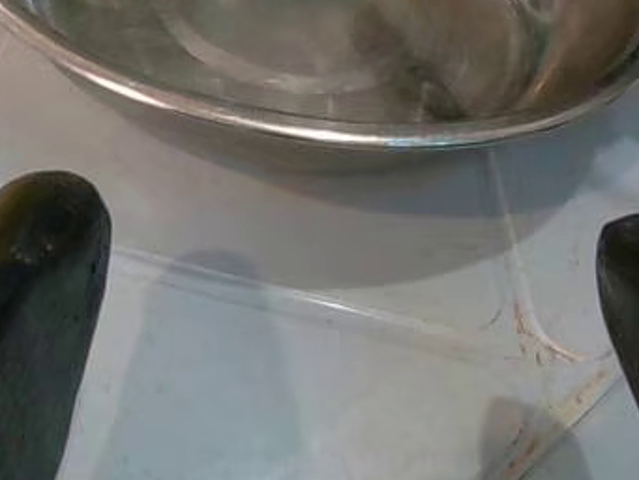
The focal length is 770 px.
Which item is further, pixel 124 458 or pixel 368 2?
pixel 368 2

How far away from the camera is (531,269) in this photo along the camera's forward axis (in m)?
0.15

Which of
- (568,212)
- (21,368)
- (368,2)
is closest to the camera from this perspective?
(21,368)

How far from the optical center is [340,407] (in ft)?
0.41

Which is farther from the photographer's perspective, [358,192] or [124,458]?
[358,192]

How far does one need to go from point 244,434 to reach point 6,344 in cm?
5.9

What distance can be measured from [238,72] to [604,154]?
85 mm

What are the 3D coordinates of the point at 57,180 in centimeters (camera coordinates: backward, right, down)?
(-9.3, -3.3, -0.7)

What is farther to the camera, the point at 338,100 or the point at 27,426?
the point at 338,100

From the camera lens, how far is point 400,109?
17.5 centimetres

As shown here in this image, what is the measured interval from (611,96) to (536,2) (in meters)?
0.06

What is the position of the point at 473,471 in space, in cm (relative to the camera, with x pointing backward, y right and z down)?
(-12.2, 2.4, 3.6)

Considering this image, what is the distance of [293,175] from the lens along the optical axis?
0.502 feet

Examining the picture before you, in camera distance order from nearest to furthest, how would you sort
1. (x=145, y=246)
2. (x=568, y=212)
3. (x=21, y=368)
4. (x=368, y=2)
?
(x=21, y=368)
(x=145, y=246)
(x=568, y=212)
(x=368, y=2)

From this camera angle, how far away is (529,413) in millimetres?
130

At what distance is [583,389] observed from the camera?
13.5 centimetres

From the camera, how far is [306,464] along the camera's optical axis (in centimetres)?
11.8

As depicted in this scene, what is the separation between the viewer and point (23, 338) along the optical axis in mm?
70

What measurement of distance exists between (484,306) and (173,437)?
0.06 meters

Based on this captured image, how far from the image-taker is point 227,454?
11.7 centimetres

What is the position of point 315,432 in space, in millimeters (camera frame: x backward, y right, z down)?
(-122, -1, 30)

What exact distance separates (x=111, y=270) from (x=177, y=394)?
26mm
